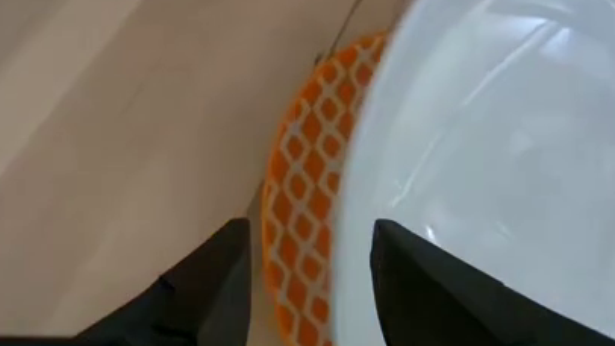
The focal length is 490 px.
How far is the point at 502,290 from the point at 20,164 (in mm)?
175

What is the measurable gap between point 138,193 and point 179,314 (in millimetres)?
143

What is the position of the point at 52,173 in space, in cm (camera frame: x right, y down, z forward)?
(-10.1, 0.0, 18.3)

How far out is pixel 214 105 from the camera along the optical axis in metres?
0.221

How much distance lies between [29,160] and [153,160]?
4.9 centimetres

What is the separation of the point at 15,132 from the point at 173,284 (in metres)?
0.148

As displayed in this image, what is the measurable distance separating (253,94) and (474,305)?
17.8cm

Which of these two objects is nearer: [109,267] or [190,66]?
[109,267]

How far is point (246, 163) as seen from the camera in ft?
0.721

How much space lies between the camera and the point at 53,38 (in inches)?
7.79

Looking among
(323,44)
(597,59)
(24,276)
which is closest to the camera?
(24,276)

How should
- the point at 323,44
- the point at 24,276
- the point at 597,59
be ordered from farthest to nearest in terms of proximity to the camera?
the point at 323,44, the point at 597,59, the point at 24,276

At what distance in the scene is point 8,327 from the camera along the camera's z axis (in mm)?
163

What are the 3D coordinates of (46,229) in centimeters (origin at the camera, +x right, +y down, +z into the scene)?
(-9.9, 2.2, 17.7)

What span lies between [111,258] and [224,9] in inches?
5.18

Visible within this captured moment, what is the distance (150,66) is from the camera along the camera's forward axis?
0.213 m

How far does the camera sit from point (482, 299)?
0.232 ft

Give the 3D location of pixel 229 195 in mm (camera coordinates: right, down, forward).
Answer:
(-34, 9, 212)

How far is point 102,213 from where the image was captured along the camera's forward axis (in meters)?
0.187

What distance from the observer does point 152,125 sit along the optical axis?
20.6 centimetres

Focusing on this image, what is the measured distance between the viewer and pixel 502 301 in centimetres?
7.1

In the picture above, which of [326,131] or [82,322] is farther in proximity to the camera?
[326,131]
